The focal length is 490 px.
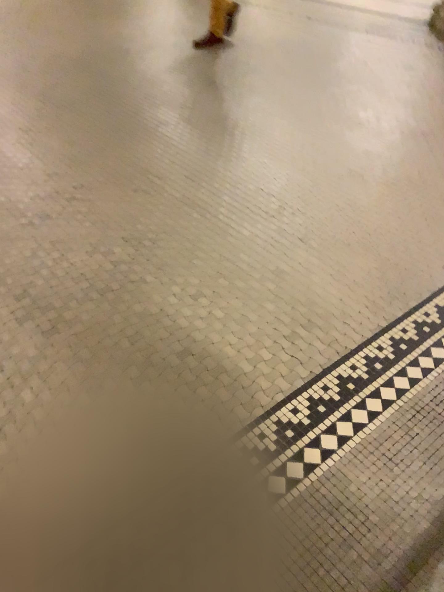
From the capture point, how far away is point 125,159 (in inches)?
103

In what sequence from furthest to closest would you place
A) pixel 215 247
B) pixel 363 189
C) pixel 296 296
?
pixel 363 189, pixel 215 247, pixel 296 296

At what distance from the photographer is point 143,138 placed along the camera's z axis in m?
2.84

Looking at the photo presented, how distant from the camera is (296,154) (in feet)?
8.70

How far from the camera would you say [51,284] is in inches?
71.0

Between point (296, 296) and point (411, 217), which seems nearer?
point (296, 296)

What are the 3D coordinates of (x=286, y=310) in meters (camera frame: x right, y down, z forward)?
(0.22, 0.07, 1.68)

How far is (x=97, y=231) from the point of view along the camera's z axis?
2.07 metres

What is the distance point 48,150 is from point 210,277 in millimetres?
1463

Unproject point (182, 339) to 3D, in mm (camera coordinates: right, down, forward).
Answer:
(-123, 161, 1573)

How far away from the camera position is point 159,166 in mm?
2555

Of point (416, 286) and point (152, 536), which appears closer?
point (152, 536)

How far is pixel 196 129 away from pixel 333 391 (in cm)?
204

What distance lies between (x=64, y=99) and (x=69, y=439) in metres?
2.72

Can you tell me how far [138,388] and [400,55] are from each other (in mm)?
3717

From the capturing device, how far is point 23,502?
1.18 meters

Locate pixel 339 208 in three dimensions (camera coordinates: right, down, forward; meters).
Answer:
(0.54, -0.37, 2.21)

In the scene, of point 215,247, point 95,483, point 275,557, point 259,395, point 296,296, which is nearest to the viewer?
point 275,557

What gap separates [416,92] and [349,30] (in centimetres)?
127

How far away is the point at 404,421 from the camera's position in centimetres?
133

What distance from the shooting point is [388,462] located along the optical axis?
4.07 ft

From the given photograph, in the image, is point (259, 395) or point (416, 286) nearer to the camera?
point (259, 395)

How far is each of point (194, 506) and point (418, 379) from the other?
0.74 m
